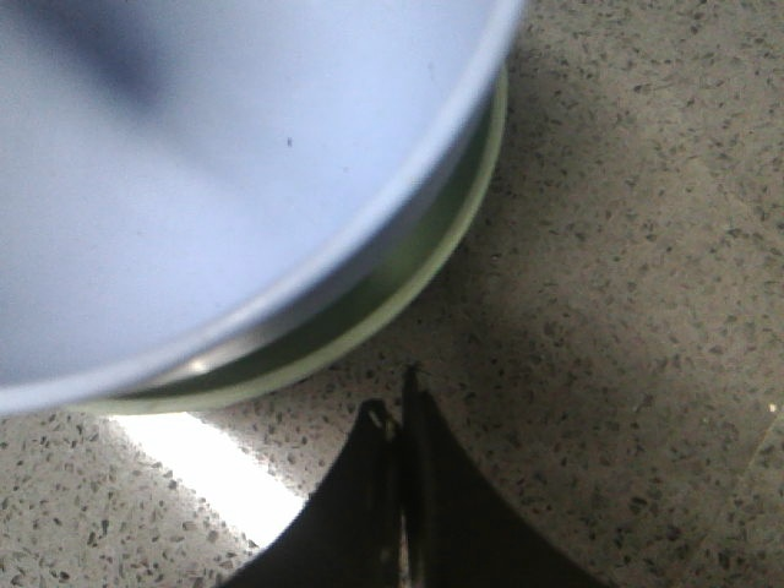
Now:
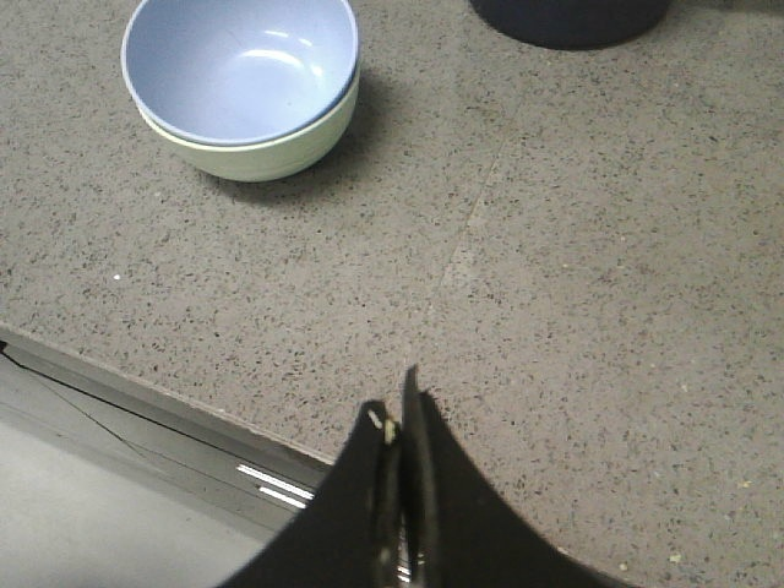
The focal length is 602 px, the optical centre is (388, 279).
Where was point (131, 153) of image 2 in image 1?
out of view
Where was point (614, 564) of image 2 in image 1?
out of view
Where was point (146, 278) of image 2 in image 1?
out of view
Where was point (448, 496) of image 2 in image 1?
on the gripper
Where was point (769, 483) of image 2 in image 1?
out of view
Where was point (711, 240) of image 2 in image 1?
out of view
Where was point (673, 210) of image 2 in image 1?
out of view
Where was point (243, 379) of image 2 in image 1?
out of view
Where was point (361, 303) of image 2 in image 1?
out of view
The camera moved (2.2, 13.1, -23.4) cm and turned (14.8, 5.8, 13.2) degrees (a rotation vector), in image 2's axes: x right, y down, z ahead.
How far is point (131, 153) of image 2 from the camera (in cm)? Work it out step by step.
Same point in image 1: out of view, so can't triangulate
Estimated depth ≈ 40.2 cm
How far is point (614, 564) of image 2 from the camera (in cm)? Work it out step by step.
Same point in image 1: out of view, so can't triangulate
Estimated depth ≈ 25.6 cm
